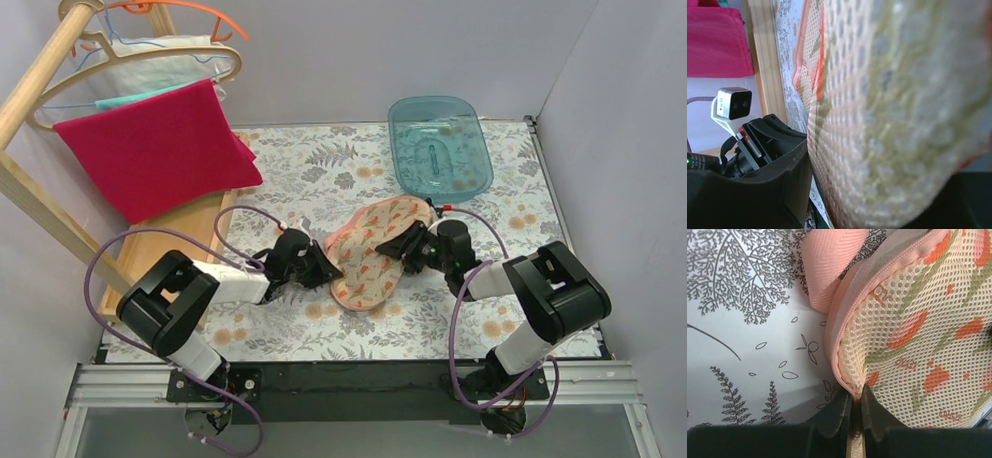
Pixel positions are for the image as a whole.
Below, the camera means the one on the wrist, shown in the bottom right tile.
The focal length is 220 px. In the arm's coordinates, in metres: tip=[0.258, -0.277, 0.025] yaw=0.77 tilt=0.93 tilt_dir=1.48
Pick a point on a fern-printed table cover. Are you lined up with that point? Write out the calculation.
Fern-printed table cover: pixel (747, 339)
Where the gripper would land if lowered straight down: (849, 385)
Gap right in the image ≈ -0.063 m
Gap up in the image ≈ 0.043 m
Image right, in the arm's axes = (cos(yaw), sin(yaw)) = (cos(0.77), sin(0.77)) = (0.718, 0.696)
Image up, in the arm's axes = (-sin(yaw), cos(yaw)) = (-0.696, 0.718)
Move = gap right × image right + gap up × image up = -0.063 × (0.718, 0.696) + 0.043 × (-0.696, 0.718) = (-0.075, -0.013) m
Goal = tip + move = (0.258, -0.277) + (-0.075, -0.013) = (0.183, -0.290) m
Distance to move = √((-0.075)² + (-0.013)²) = 0.076 m
Lined up (within 0.02 m)? 0.076 ≥ 0.02, so no
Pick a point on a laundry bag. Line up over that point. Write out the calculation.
Laundry bag: pixel (934, 333)
Where the gripper would land if lowered straight down: (849, 385)
Gap right in the image ≈ 0.038 m
Gap up in the image ≈ 0.038 m
Image right, in the arm's axes = (cos(yaw), sin(yaw)) = (cos(0.77), sin(0.77)) = (0.718, 0.696)
Image up, in the arm's axes = (-sin(yaw), cos(yaw)) = (-0.696, 0.718)
Move = gap right × image right + gap up × image up = 0.038 × (0.718, 0.696) + 0.038 × (-0.696, 0.718) = (0.001, 0.054) m
Goal = tip + move = (0.258, -0.277) + (0.001, 0.054) = (0.259, -0.223) m
Distance to move = √(0.001² + 0.054²) = 0.054 m
Lined up before the move (within 0.02 m)? 0.054 ≥ 0.02, so no
